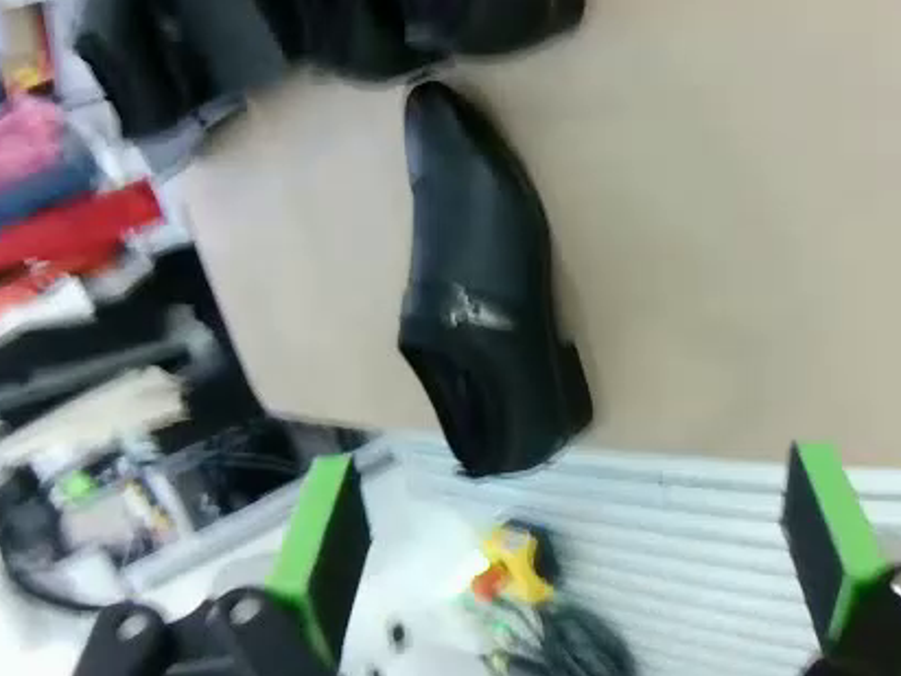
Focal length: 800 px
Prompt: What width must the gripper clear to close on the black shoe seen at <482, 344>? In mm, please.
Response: 97 millimetres

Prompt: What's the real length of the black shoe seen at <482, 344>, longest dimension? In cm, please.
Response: 26.9 centimetres

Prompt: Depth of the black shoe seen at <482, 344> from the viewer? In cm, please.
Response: 49.9 centimetres

